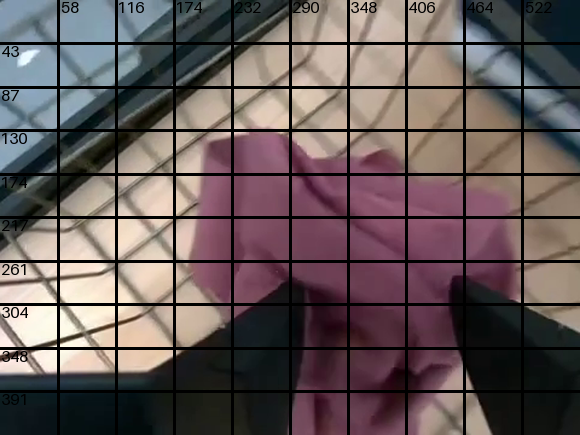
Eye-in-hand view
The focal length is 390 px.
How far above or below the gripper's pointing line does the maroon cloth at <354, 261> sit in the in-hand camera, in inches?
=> up by 0.5
